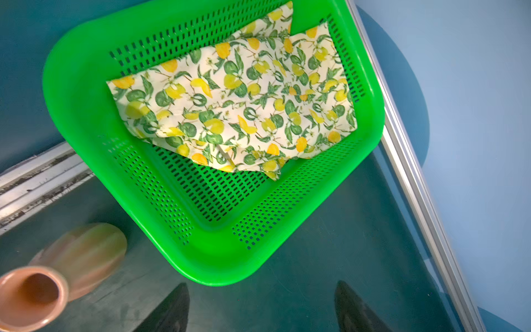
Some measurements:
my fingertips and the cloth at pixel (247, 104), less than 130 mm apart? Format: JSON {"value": false}
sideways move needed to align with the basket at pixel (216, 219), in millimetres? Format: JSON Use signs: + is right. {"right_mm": -72}
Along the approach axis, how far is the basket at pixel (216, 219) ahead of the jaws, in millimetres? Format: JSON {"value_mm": 164}
